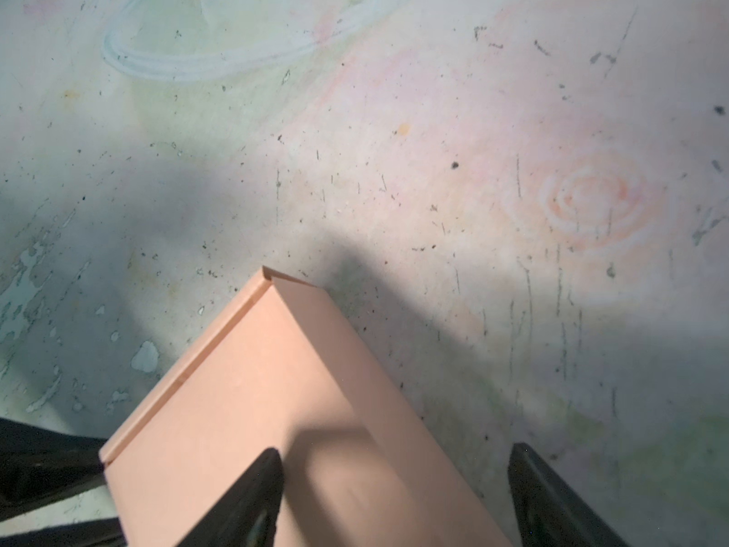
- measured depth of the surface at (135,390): 0.19 metres
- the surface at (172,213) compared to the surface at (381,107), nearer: The surface at (381,107)
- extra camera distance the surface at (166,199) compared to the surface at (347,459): 0.12 metres
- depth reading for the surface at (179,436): 0.11 metres
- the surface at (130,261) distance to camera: 0.22 metres
